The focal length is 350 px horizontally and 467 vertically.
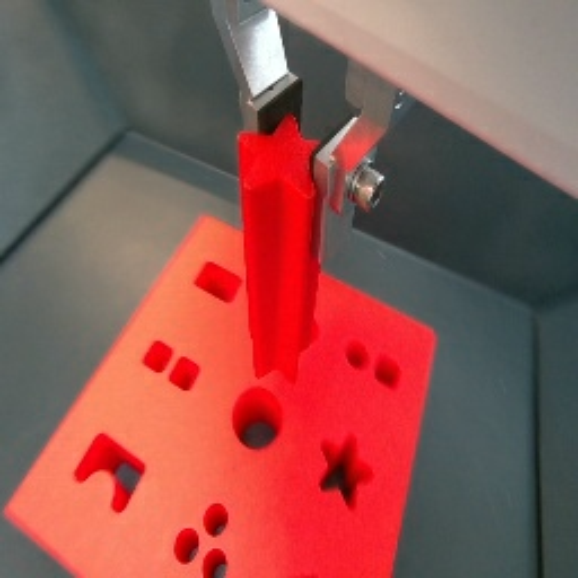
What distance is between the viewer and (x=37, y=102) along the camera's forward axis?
41.7 centimetres

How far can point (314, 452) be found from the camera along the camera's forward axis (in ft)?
0.81

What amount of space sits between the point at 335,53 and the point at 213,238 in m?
0.18

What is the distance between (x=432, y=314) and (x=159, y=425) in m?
0.28

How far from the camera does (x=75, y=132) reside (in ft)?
1.46

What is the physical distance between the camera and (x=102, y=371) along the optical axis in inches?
10.52

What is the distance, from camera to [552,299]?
0.36 meters

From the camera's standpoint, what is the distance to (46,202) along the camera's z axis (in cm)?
41.1

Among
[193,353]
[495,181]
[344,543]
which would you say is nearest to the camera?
[344,543]

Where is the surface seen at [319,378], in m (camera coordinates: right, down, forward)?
(0.028, 0.052, 0.272)

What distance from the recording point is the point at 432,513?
0.911 feet

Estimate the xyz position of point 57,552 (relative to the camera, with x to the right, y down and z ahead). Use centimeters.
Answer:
(-13.6, 12.0, 21.1)

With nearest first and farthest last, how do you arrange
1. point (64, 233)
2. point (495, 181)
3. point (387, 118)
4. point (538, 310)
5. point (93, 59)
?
point (387, 118)
point (495, 181)
point (538, 310)
point (64, 233)
point (93, 59)

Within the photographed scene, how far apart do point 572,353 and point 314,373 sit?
0.24 meters

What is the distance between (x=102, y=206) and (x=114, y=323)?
135mm

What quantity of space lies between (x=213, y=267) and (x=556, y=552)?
31.5 cm

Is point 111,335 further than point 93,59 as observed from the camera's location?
No

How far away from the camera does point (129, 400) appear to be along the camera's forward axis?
0.843 feet

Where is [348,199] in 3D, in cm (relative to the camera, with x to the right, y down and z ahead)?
(2.3, -2.3, 12.1)

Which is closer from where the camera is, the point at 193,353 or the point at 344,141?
the point at 344,141

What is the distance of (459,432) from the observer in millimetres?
310

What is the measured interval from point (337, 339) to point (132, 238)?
9.97 inches

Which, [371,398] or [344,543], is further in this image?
[371,398]
